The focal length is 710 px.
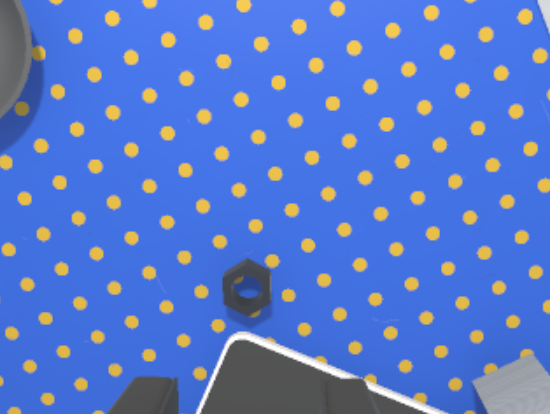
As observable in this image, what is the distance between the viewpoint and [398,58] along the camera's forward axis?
0.373 m

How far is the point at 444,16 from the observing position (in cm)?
36.7

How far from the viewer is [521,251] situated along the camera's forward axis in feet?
1.276

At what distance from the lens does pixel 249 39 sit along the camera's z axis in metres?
0.374

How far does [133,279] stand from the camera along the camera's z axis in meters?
0.402

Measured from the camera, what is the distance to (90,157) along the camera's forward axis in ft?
1.280

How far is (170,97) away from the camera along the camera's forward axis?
0.382 meters

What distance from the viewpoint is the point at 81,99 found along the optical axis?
1.261 feet

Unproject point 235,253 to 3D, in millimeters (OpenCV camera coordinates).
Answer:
(-22, 26, 397)
